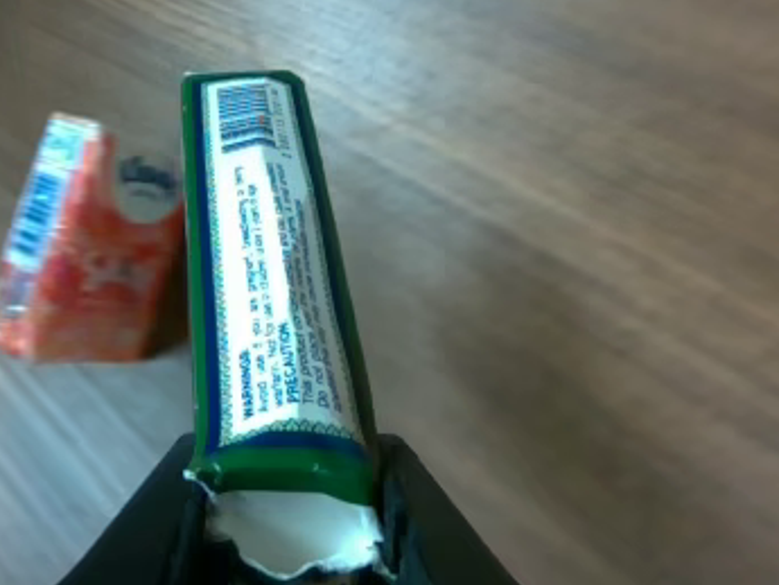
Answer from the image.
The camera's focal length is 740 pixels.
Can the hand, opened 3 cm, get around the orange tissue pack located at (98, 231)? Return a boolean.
false

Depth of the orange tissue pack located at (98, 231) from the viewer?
21.7 cm or so.

